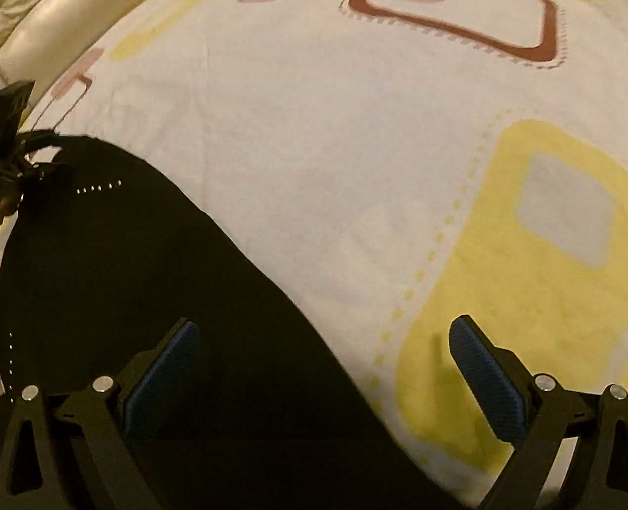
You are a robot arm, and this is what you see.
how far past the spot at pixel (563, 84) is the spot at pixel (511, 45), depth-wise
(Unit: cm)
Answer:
2.5
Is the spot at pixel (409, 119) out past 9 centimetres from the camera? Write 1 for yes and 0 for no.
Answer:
1
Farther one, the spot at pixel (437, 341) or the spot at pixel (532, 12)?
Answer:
spot at pixel (532, 12)
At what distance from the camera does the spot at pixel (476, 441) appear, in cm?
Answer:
10.7
